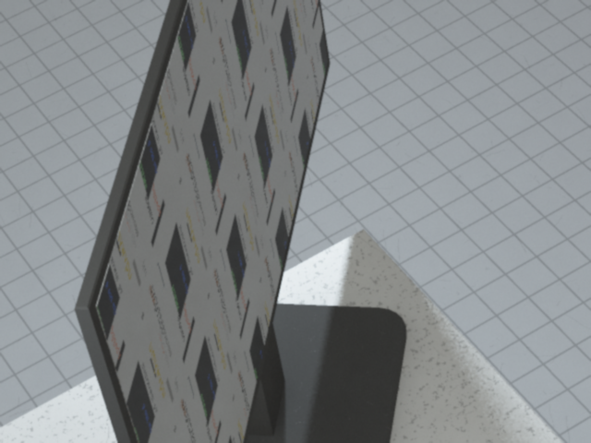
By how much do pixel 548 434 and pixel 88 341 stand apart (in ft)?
1.855

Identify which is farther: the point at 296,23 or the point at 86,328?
the point at 296,23

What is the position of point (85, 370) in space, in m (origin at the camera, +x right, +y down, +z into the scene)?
(-0.270, 0.192, 2.537)

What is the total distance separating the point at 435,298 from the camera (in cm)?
254.4

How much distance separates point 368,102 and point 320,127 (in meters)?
0.081

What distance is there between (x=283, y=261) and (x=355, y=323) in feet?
0.408

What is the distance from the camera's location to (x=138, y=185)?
1.118 metres

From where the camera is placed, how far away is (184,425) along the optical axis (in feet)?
4.047

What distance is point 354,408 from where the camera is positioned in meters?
1.550

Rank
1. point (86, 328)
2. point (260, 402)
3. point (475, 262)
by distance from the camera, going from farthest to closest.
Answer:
point (475, 262), point (260, 402), point (86, 328)

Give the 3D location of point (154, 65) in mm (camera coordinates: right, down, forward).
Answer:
(-83, -91, 1159)

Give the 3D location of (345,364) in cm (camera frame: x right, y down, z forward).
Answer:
(4.0, 11.4, 158.1)

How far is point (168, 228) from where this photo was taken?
3.879 ft

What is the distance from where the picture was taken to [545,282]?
2538mm

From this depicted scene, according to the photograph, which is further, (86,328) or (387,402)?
(387,402)

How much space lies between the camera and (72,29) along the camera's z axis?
3006mm

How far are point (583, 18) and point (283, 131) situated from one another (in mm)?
1464

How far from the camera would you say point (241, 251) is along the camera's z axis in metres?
1.370

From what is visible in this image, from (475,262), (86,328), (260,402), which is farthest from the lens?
(475,262)

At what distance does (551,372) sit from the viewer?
243.8 centimetres

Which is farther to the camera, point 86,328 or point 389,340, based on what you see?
point 389,340

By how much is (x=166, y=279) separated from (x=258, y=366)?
0.874ft

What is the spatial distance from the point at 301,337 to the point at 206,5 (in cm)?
42.7
